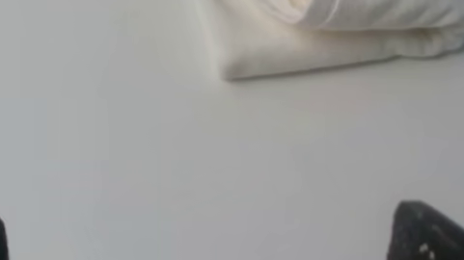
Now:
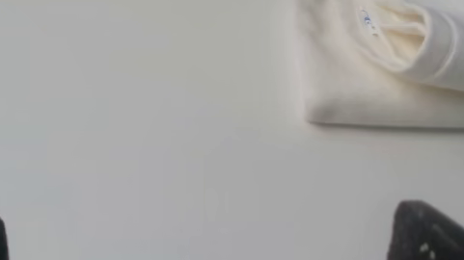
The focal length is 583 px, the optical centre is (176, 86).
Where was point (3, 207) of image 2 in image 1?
out of view
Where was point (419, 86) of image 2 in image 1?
[315, 31]
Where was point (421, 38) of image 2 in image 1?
out of view
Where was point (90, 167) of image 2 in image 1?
[23, 156]
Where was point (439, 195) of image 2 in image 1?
[344, 126]
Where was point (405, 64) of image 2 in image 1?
[300, 14]
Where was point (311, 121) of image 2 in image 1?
[226, 79]
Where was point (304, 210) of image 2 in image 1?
[228, 161]
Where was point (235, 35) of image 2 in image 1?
[145, 4]
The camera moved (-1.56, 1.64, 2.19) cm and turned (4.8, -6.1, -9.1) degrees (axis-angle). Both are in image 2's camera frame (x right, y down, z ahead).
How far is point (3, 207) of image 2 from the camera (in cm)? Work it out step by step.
In image 1: out of view, so can't triangulate
Depth ≈ 41.7 cm
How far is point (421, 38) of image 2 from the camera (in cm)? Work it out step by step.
In image 1: out of view, so can't triangulate
Depth ≈ 42.7 cm
